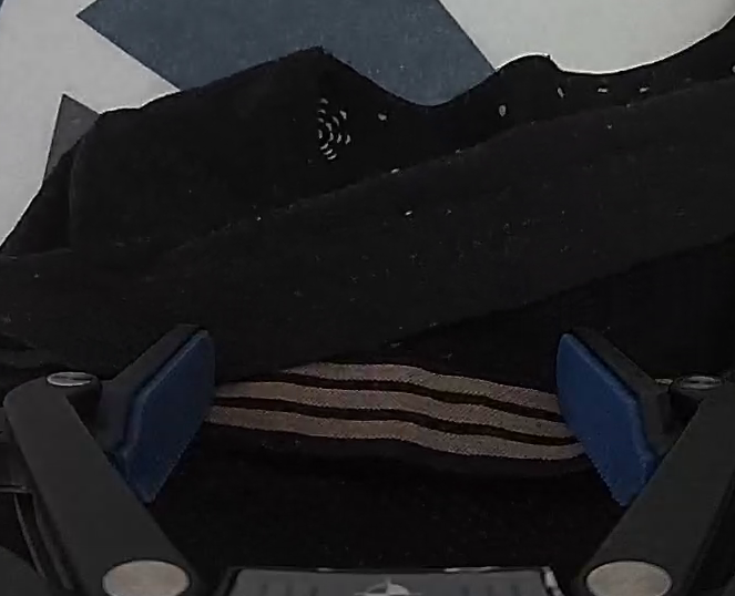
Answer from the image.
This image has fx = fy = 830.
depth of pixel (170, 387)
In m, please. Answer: 0.12 metres.
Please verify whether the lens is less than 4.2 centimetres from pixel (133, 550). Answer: No.
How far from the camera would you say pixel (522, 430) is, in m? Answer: 0.16 metres.
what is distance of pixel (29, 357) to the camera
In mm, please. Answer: 161 millimetres.
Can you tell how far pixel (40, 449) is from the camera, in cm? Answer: 9 centimetres.
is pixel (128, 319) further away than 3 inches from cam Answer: Yes.
